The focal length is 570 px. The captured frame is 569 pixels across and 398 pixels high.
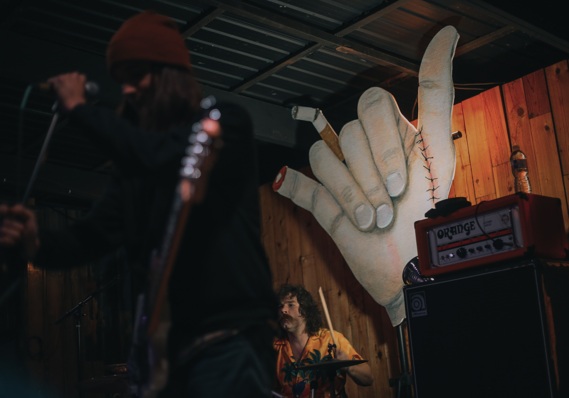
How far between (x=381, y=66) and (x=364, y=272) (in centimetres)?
130

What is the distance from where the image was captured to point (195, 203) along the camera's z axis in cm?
85

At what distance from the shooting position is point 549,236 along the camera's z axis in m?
2.42

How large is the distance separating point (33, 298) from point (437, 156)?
3973 millimetres

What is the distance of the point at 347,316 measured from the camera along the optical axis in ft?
13.6

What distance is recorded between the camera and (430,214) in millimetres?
2730

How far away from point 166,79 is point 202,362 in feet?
1.64

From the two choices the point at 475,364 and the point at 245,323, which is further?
the point at 475,364

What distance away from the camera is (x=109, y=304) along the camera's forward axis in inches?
223

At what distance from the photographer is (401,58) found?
3.54 metres

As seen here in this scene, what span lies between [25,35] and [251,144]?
2.68 m

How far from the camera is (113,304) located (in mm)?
5676

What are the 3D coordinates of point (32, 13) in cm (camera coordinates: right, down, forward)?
(-131, -97, 298)

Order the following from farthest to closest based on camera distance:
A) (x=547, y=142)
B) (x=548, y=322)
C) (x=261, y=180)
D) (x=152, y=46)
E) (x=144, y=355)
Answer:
(x=261, y=180), (x=547, y=142), (x=548, y=322), (x=152, y=46), (x=144, y=355)

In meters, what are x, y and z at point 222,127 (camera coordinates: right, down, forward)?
(-0.10, -0.12, 0.94)

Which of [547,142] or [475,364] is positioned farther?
[547,142]

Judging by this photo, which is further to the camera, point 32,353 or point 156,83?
point 32,353

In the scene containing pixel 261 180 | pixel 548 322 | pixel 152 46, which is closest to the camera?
pixel 152 46

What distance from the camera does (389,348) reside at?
385 centimetres

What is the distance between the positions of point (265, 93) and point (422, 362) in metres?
2.15

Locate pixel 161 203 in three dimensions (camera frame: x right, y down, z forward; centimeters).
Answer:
(-20, 1, 93)

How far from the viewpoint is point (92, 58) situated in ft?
10.8

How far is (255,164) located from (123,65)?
303mm
